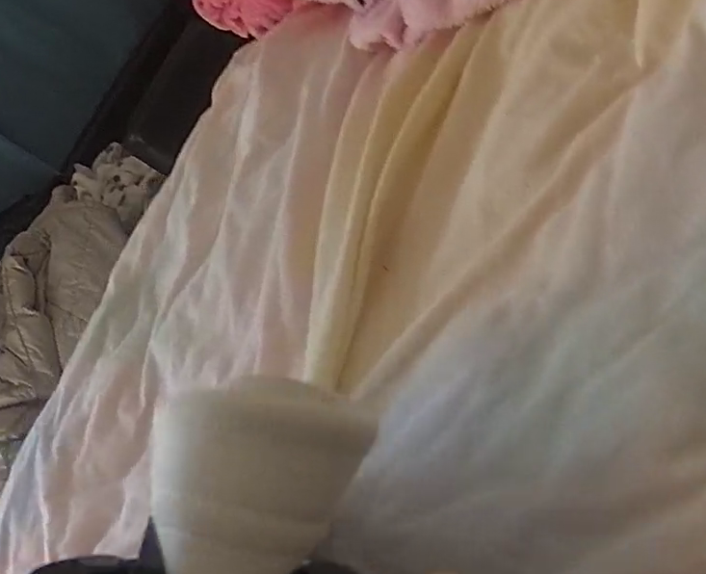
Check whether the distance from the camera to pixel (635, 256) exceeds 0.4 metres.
nope
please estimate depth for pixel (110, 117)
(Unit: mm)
1636 millimetres
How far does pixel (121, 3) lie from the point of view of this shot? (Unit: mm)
1712 millimetres
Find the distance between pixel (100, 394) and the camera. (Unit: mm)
522 millimetres
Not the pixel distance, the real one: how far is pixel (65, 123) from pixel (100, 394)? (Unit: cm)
129.1 centimetres
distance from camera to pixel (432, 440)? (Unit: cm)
26.6 centimetres
